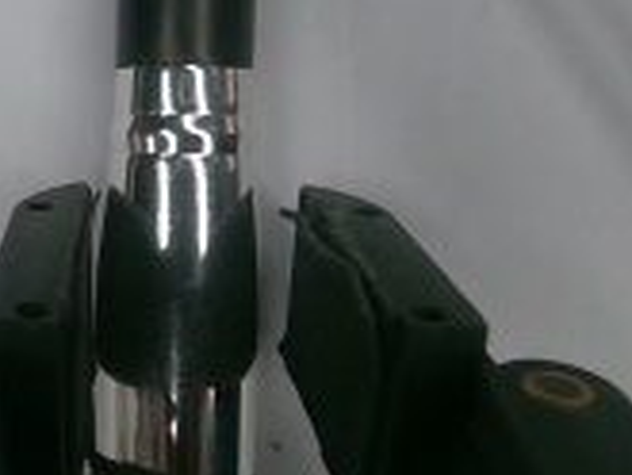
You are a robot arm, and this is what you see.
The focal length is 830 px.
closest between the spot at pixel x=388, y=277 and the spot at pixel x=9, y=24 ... the spot at pixel x=388, y=277
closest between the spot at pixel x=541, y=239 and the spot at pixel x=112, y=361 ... the spot at pixel x=112, y=361
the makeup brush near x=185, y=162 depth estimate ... 3.3 in
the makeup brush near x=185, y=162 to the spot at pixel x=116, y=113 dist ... 0.4 in
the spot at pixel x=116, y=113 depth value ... 3.4 in
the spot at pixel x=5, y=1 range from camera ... 4.0 in
